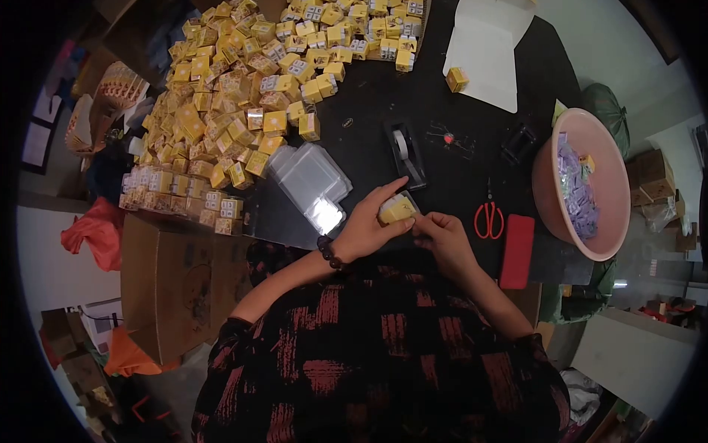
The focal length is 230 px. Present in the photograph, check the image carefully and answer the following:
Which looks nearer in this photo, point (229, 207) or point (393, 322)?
point (393, 322)

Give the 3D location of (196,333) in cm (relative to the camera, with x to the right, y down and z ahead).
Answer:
(-57.6, 40.0, 60.9)

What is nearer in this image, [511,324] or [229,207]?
[511,324]

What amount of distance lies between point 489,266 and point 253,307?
1.549 feet

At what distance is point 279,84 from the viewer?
1.365 ft

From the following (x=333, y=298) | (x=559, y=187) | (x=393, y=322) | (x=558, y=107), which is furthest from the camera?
(x=558, y=107)

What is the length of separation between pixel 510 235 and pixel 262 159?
56.4 cm

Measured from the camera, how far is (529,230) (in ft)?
1.29

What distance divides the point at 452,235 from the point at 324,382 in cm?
25.9

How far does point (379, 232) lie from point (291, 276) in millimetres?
148

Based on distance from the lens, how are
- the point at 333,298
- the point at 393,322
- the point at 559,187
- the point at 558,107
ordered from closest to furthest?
the point at 393,322
the point at 333,298
the point at 559,187
the point at 558,107

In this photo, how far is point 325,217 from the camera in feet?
1.42

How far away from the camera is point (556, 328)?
701mm

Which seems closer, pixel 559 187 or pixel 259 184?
pixel 559 187

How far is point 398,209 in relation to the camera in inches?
13.69

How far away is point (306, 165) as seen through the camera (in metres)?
0.44

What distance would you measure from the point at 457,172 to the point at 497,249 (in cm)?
19.5

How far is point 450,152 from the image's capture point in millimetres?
454

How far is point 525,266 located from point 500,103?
0.41 metres

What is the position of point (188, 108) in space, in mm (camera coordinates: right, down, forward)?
(-409, -270, 398)

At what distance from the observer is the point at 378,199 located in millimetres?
358

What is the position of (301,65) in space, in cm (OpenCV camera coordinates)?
(-12.1, -34.1, 41.0)

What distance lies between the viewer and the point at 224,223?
1.487ft
